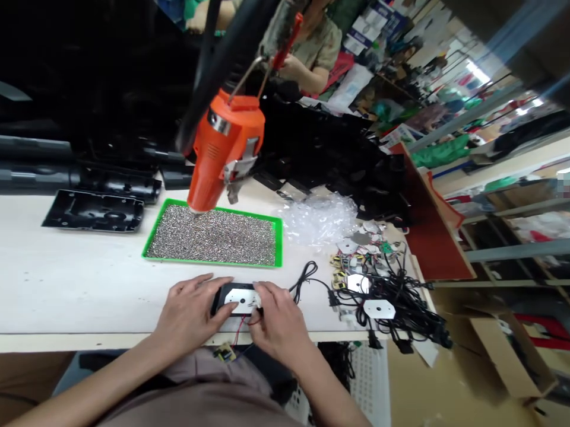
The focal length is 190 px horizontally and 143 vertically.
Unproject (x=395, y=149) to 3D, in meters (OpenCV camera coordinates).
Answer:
(0.527, -0.406, 0.952)

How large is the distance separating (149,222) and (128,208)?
2.07 inches

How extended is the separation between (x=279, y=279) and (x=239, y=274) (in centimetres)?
9.0

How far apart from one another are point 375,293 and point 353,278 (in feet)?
0.243

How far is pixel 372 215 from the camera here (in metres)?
0.698

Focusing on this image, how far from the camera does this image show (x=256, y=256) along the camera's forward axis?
15.12 inches

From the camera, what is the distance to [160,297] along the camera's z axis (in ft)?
0.938

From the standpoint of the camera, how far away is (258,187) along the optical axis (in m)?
0.523

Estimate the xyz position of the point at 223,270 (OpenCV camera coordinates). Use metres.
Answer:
(-0.121, 0.146, 0.358)

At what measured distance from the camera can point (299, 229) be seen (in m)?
0.458

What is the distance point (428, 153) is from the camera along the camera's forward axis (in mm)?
2943

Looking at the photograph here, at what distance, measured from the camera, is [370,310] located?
0.435 meters

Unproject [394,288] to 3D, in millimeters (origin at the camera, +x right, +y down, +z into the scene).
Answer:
(267, 246, 478)

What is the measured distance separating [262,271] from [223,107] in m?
0.379

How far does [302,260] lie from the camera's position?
0.450 meters

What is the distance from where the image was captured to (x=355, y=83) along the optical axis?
2.991 metres

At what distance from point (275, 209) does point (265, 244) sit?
0.431 feet
